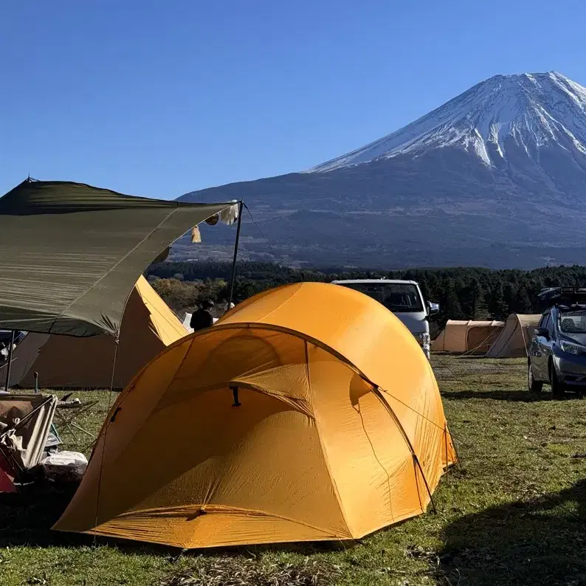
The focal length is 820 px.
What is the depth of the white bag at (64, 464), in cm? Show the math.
Endpoints: (40, 465), (87, 466)
True size ≈ 38.6 cm
Size in the image = √((87 − 40)² + (466 − 465)²) = 47 px
Depth = focal length × true size / size in the image = 820 × 38.6 / 47 = 673.4 cm
